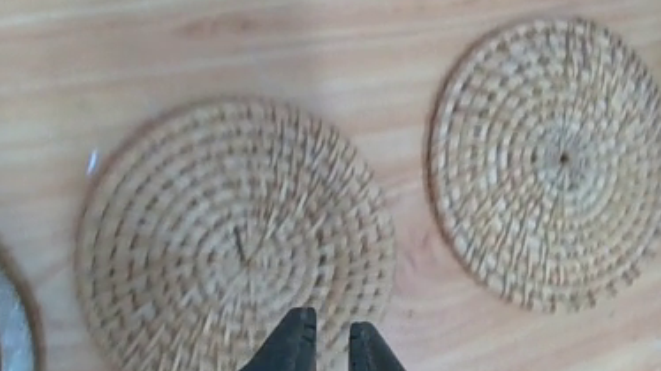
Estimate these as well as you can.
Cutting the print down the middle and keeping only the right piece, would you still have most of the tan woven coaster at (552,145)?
yes
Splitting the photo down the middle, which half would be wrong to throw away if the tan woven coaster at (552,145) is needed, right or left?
right
